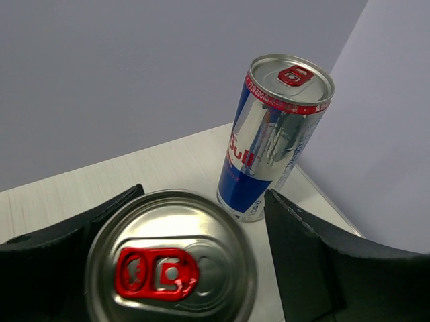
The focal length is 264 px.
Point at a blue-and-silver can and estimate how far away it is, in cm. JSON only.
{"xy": [275, 134], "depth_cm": 16.2}
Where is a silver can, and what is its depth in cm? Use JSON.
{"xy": [171, 268], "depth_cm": 9.2}
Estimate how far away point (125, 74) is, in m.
0.362
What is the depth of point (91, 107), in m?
0.372
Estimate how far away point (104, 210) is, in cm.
10.5
